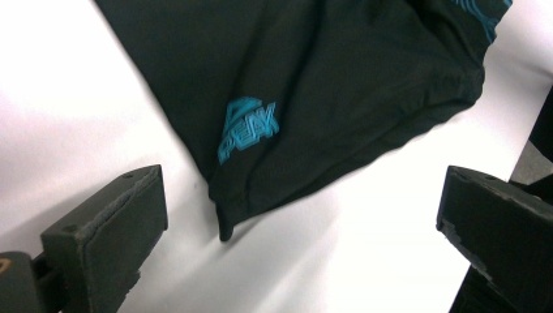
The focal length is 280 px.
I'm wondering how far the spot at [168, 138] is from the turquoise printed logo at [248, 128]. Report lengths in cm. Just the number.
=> 3.5
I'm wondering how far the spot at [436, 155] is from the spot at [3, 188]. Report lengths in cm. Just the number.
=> 22.2
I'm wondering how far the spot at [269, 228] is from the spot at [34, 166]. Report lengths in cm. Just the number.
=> 9.2
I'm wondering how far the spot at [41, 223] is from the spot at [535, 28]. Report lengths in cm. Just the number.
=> 50.2
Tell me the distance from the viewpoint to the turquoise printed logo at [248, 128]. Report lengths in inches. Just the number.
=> 4.9
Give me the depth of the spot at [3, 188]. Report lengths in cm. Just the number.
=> 9.5
